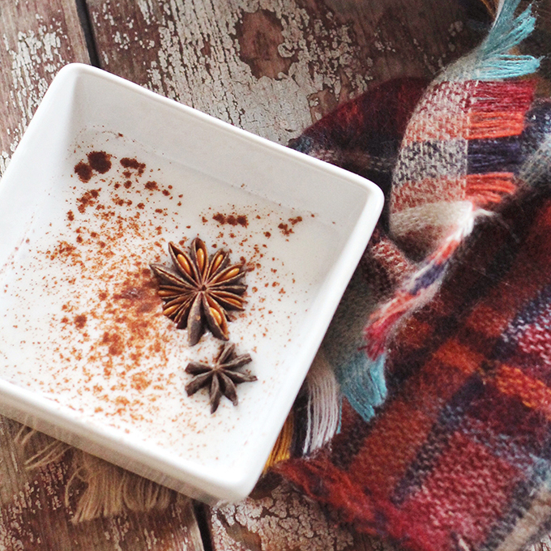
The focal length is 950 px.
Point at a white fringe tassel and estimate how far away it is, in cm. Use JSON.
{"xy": [321, 404], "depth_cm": 30.8}
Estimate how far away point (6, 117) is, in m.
0.330
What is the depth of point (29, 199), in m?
0.305
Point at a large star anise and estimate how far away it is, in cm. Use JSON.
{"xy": [200, 290], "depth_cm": 30.6}
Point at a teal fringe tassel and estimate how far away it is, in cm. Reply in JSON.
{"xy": [364, 383], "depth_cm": 30.2}
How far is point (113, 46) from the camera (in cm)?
33.7
